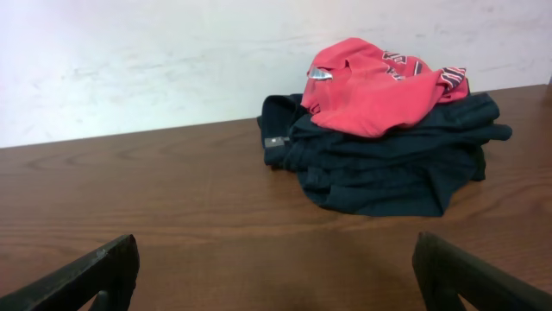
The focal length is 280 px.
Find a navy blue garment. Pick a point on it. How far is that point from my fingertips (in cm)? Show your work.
Where the fingertips would meet: pixel (272, 257), depth ≈ 9.5 cm
Navy blue garment: pixel (392, 175), depth ≈ 34.1 cm
Forward = object depth − fingertip depth = 34.1 − 9.5 = 24.6 cm
Right of the fingertips ≈ 14.5 cm
Down from the fingertips ≈ -0.8 cm
Straight-line distance = √(forward² + right² + down²) = √(24.6² + 14.5² + (-0.8)²) = 28.6 cm
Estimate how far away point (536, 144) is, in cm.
40.3
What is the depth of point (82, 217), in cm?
39.9
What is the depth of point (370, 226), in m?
0.314
